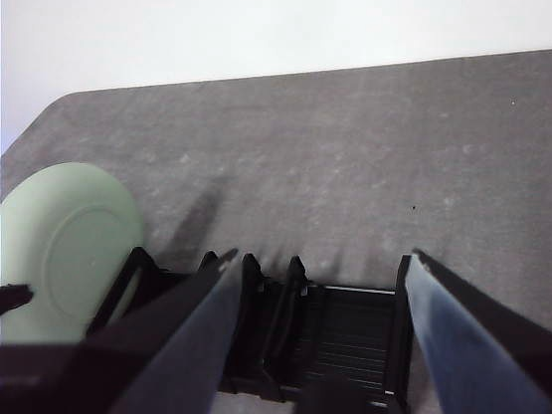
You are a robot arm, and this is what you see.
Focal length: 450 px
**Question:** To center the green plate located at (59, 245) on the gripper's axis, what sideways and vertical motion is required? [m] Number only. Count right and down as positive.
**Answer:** [-0.227, 0.124]

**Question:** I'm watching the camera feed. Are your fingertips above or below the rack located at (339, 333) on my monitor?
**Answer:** above

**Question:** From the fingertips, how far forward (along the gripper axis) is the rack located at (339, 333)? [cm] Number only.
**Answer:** 23.7

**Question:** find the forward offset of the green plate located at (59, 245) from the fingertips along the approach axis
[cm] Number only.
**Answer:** 22.2

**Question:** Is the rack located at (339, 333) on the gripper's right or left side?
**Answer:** right

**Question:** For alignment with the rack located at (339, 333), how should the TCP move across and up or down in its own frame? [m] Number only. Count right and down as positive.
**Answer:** [0.014, 0.233]

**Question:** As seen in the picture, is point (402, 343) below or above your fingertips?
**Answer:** below

